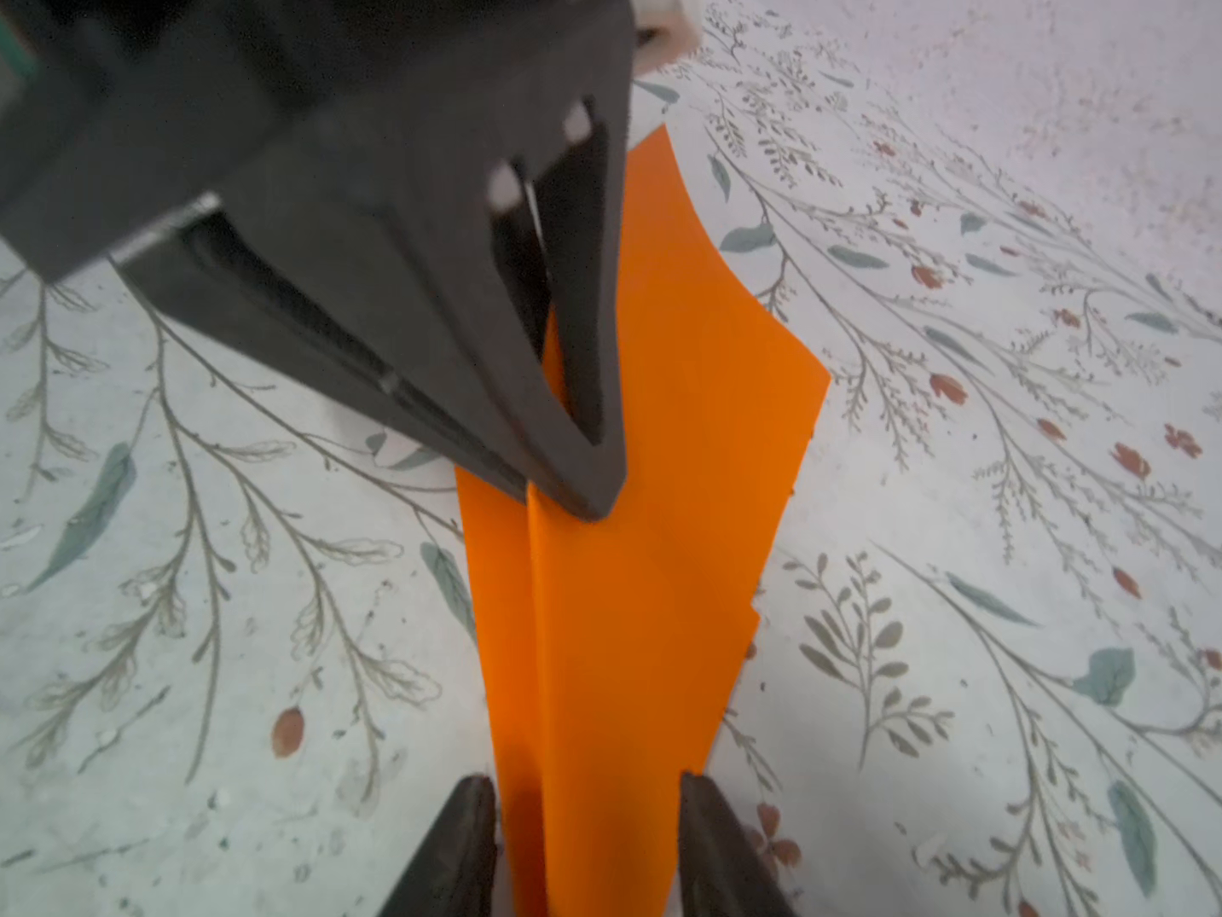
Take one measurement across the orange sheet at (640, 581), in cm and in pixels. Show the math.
Physical size ≈ 7.4 cm
Endpoints: (466, 530), (755, 615)
Size in pixels = √((755 - 466)² + (615 - 530)²) = 301 px
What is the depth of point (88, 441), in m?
0.131
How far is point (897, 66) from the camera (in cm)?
44.3
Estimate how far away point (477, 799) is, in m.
0.085
